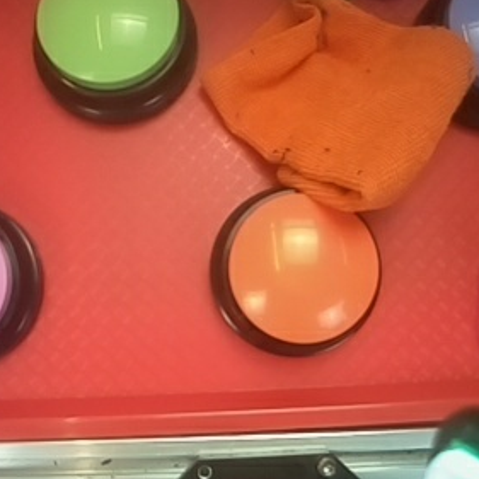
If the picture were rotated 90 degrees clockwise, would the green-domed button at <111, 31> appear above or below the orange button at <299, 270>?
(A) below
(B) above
(B) above
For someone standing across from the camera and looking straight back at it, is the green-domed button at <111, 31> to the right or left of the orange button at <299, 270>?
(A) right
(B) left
(A) right
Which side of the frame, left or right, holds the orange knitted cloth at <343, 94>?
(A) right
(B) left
(A) right
